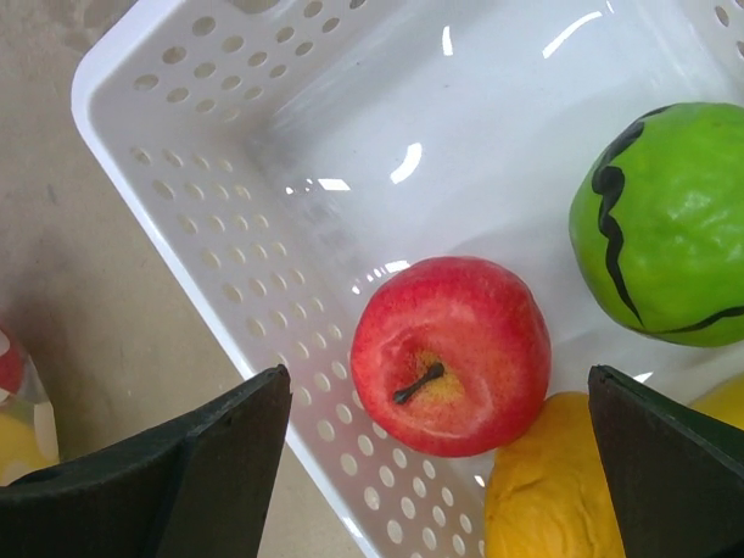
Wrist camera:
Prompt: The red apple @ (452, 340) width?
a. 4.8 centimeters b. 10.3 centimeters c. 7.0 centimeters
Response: c

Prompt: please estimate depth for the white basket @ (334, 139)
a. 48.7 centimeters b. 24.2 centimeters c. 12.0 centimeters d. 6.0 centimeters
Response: b

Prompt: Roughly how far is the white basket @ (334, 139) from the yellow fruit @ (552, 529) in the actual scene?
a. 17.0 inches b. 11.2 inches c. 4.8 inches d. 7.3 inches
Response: d

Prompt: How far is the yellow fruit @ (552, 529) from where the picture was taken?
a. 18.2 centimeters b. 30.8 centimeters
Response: a

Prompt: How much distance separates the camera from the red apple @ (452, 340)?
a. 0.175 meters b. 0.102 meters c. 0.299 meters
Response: a

